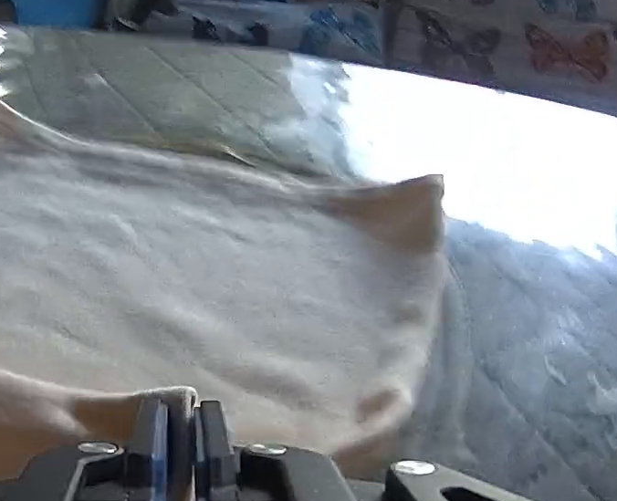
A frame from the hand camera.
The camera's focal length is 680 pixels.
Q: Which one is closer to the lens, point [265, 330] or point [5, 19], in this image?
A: Point [265, 330]
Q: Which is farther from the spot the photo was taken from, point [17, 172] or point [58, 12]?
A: Point [58, 12]
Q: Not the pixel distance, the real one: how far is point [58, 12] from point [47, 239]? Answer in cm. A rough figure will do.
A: About 137 cm
